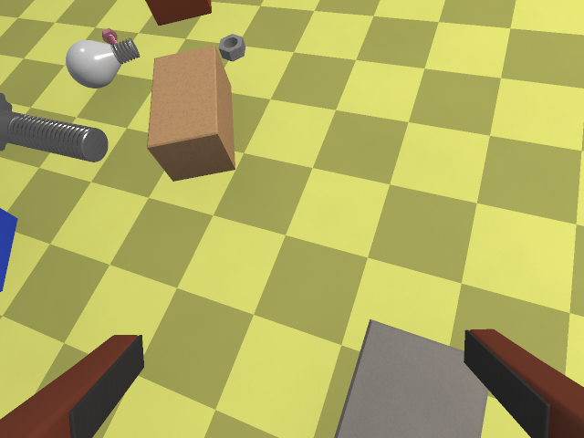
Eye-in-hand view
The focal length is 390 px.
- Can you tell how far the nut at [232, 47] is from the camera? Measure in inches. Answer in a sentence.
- The distance from the camera to the nut at [232, 47] is 10.5 inches.
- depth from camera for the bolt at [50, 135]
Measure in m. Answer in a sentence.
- Seen from the camera, the bolt at [50, 135] lies at a depth of 0.221 meters.
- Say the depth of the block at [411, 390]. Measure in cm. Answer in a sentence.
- The z-distance from the camera to the block at [411, 390] is 13.6 centimeters.
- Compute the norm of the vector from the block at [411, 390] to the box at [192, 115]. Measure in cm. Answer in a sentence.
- The real-world distance between the block at [411, 390] and the box at [192, 115] is approximately 16.5 centimeters.
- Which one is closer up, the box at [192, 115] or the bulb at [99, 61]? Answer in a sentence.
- Between the box at [192, 115] and the bulb at [99, 61], the one closer to the camera is the box.
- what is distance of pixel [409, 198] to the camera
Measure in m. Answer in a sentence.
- Pixel [409, 198] sits 0.203 meters from the camera.
